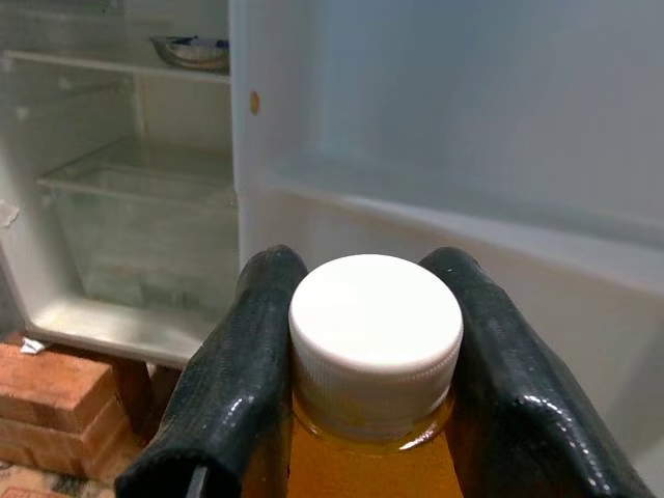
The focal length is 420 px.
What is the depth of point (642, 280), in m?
0.236
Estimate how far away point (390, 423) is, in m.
0.063
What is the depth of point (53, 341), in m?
0.709
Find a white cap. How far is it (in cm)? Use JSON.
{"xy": [377, 326], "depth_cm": 6.3}
